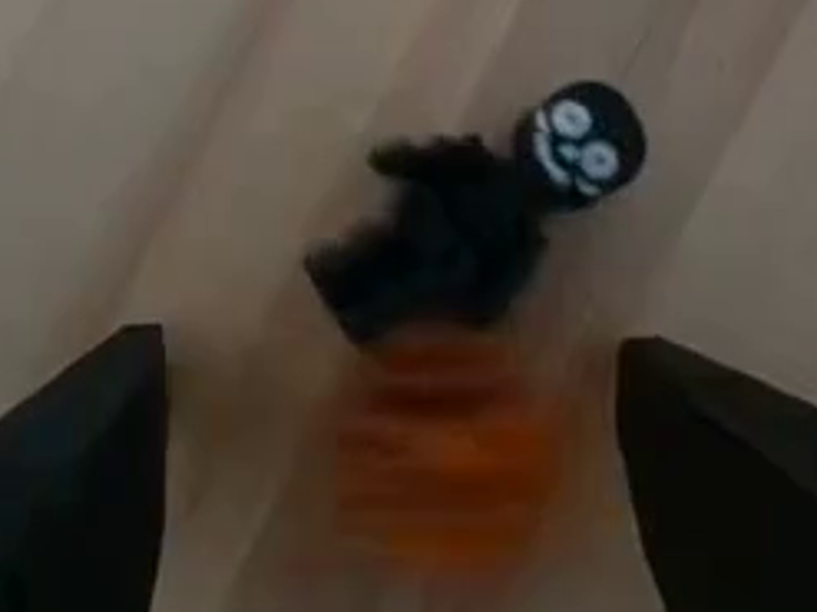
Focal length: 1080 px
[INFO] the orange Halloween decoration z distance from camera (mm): 109
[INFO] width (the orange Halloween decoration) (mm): 23
